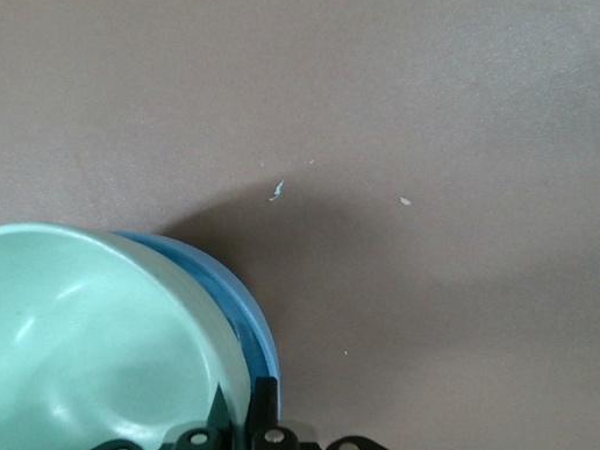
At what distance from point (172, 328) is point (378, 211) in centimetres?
10.4

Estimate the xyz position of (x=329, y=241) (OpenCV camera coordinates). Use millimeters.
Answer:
(14, 8, 213)

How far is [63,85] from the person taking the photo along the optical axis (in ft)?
0.727

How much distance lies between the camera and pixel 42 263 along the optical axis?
164mm

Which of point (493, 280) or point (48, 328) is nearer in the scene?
point (48, 328)

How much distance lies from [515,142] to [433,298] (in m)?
0.076

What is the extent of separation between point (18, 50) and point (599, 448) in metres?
0.339

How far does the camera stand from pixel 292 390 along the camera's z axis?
22.5cm

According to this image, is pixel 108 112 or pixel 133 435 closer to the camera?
pixel 133 435

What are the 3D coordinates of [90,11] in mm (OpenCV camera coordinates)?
(-102, -104, 214)

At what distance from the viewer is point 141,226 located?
0.741ft

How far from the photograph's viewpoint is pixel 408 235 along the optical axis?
207mm

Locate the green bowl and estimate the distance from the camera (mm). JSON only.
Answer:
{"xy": [54, 341], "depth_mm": 183}

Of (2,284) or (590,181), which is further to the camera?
(590,181)

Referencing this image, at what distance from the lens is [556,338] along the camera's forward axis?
0.668ft

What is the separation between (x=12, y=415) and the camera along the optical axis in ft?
0.563

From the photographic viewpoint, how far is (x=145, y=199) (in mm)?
223

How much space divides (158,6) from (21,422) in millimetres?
192
